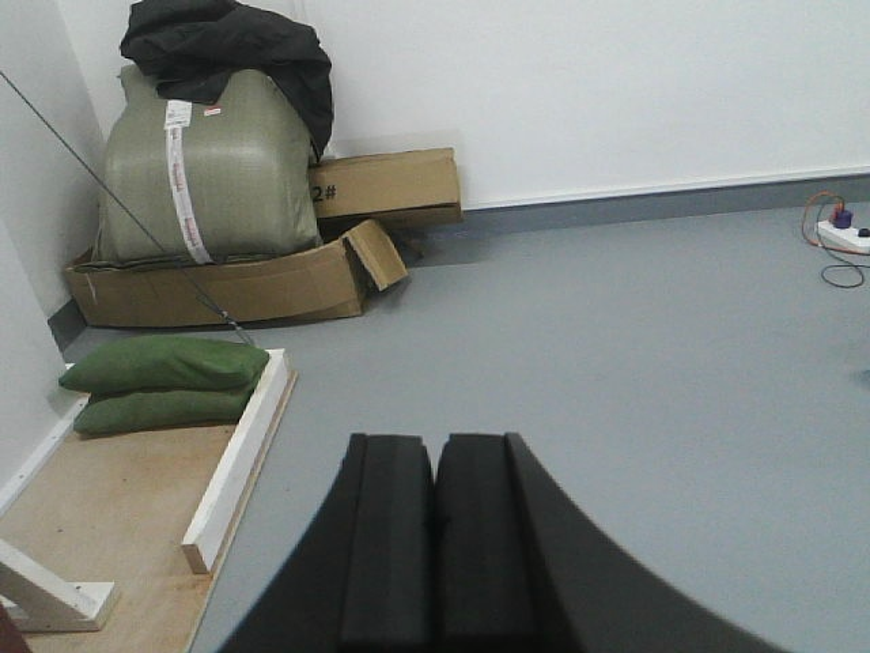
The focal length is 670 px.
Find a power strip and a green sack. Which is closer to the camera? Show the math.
Power strip: at (847, 238), depth ≈ 209.6 cm
Green sack: at (143, 361), depth ≈ 160.0 cm
Depths: 160.0 < 209.6
Closer to the camera: green sack
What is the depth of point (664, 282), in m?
2.032
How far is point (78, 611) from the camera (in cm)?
114.3
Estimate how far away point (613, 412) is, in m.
1.530
